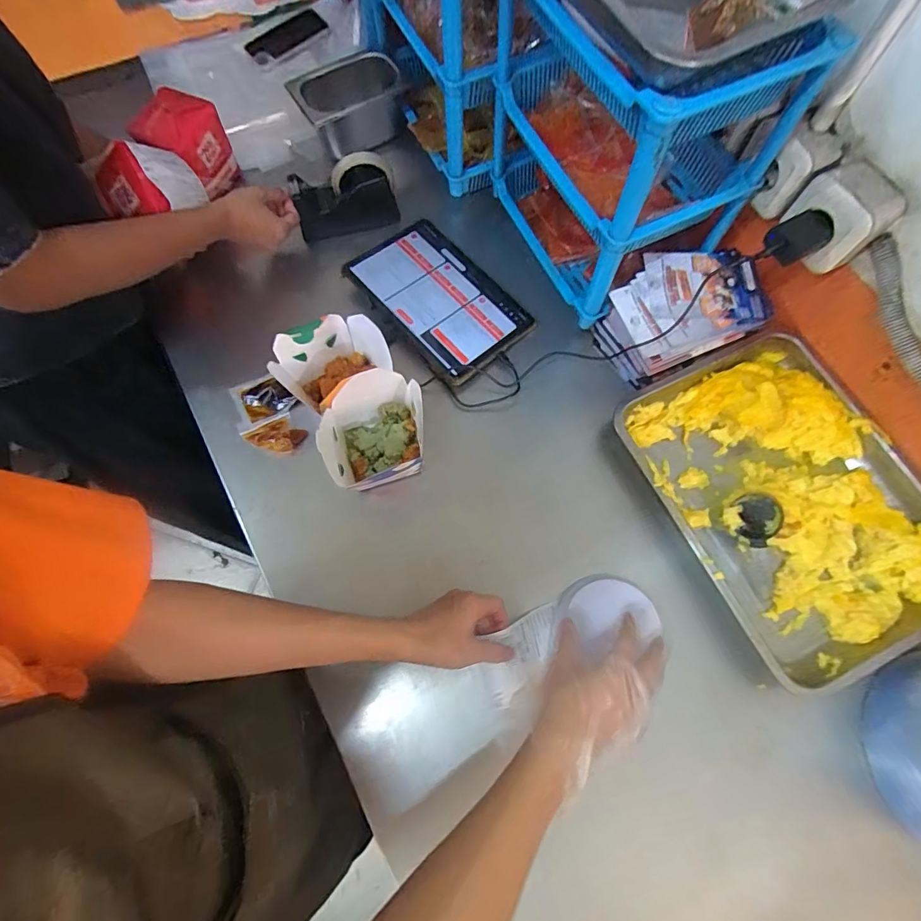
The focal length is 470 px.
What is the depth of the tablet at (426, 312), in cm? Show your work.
Opposite edges: (384, 242), (494, 359)
Physical span ~ 23.8 cm
Span in pixels = sqrt((494 - 384)**2 + (359 - 242)**2) = 161 px
Depth = focal length * physical span / span in pixels = 470 * 23.8 / 161 = 69.5 cm
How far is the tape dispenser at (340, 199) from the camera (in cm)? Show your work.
Opposite edges: (295, 208), (392, 182)
Physical span ~ 15.3 cm
Span in pixels = sqrt((392 - 295)**2 + (208 - 182)**2) = 100 px
Depth = focal length * physical span / span in pixels = 470 * 15.3 / 100 = 71.9 cm
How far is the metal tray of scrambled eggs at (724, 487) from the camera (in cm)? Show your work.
Opposite edges: (700, 361), (896, 658)
Physical span ~ 44.5 cm
Span in pixels = sqrt((896 - 700)**2 + (658 - 361)**2) = 356 px
Depth = focal length * physical span / span in pixels = 470 * 44.5 / 356 = 58.8 cm
